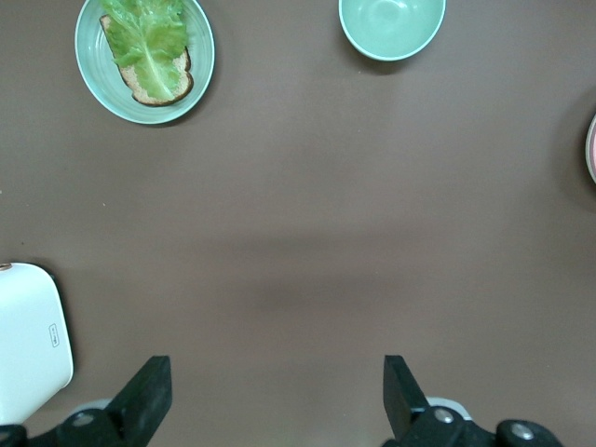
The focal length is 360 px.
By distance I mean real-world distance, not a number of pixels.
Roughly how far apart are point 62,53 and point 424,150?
55.6 cm

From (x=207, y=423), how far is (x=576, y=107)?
0.783m

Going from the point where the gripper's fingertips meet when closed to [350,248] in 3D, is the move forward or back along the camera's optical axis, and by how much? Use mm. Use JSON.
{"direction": "forward", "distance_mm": 405}

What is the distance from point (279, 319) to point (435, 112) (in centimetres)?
40.3

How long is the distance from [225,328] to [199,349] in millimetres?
63

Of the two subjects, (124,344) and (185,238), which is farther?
(124,344)

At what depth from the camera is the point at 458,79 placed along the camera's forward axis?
1.688 feet

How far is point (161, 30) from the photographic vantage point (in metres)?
0.489

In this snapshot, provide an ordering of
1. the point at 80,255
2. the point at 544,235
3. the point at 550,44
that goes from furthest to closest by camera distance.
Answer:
the point at 80,255 → the point at 544,235 → the point at 550,44

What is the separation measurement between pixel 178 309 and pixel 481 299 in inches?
19.61

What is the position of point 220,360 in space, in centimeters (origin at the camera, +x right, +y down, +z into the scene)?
(-13.9, 22.9, 61.9)

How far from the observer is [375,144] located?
0.537m

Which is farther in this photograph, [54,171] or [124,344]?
[124,344]

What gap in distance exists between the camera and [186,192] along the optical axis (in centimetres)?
56.4

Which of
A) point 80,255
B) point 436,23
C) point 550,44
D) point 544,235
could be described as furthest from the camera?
point 80,255

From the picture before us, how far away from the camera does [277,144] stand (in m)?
0.543

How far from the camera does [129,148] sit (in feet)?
1.820

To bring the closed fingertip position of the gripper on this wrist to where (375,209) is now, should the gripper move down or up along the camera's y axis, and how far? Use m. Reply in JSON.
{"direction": "up", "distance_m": 0.089}

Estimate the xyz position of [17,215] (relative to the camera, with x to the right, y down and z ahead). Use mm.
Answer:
(-463, -20, 584)

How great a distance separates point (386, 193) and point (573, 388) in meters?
0.461

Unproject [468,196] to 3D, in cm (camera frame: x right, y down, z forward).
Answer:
(25.5, -4.8, 54.6)

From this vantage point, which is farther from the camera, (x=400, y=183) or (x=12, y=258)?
(x=12, y=258)

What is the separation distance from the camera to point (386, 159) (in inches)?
21.28

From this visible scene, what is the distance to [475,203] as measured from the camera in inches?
21.57

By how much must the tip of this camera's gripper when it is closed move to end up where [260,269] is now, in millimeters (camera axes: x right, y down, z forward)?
(-55, 6, 419)

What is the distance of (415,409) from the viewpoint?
11.3cm

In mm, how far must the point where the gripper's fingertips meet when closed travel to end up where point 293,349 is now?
467
